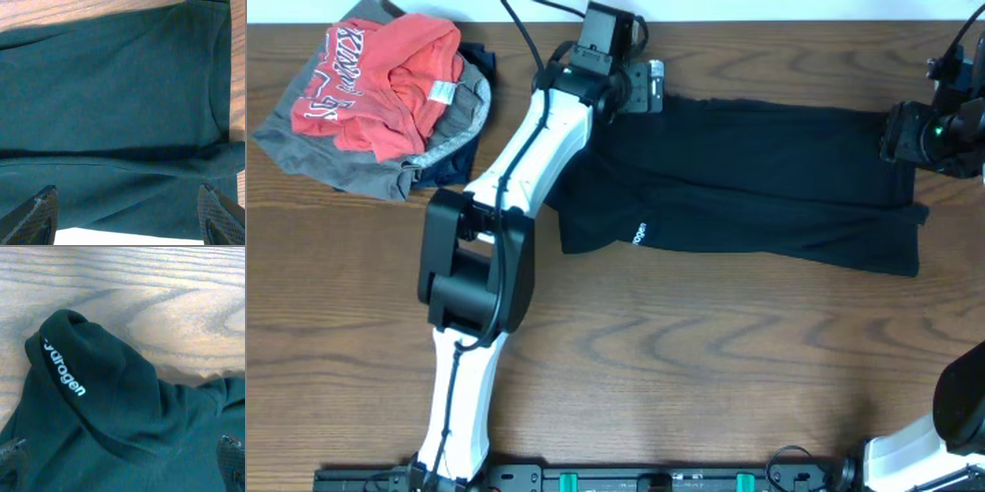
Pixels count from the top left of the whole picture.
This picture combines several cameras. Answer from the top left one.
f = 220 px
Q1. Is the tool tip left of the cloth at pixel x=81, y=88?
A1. Nope

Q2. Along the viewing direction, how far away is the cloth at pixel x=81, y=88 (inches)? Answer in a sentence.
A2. It's roughly 11.2 inches from the lens.

